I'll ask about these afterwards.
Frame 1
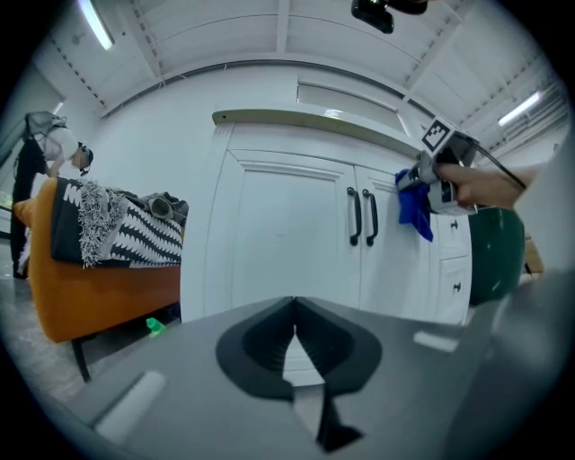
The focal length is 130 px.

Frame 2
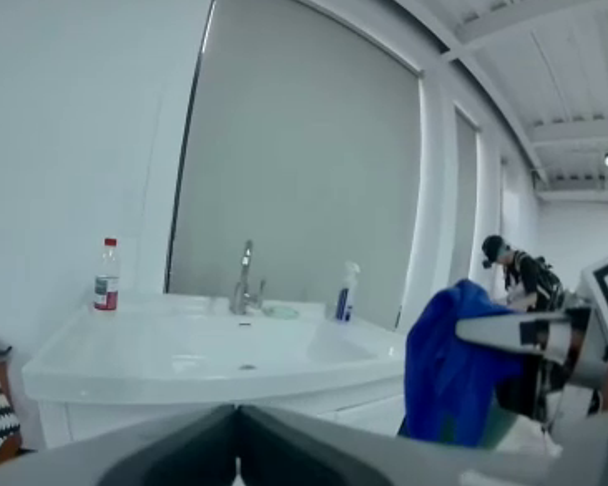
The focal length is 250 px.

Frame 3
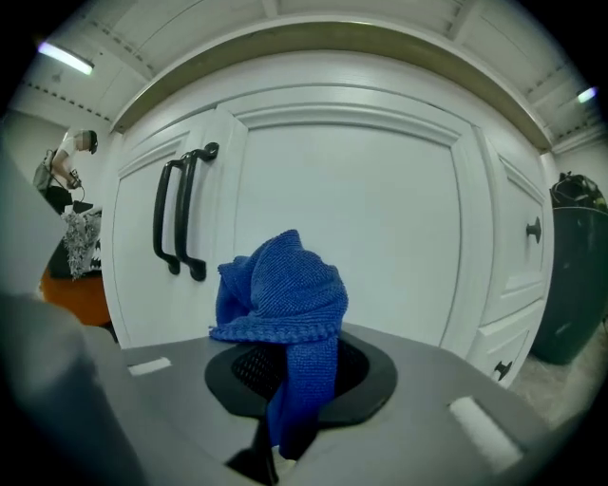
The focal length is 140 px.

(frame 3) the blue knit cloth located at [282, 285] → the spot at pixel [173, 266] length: 0.117 m
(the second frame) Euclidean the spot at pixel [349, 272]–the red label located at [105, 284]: 0.842 m
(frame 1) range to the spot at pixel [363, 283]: 0.232 m
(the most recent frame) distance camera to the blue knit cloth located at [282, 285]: 0.071 m
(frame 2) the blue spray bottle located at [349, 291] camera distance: 0.989 m
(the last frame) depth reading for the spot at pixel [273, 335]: 0.063 m
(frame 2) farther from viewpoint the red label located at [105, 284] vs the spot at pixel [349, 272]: the spot at pixel [349, 272]
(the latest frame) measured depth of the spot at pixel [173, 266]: 0.107 m
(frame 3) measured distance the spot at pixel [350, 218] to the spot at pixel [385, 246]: 0.030 m
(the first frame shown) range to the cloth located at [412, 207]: 0.225 m
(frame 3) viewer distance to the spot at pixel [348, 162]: 0.092 m
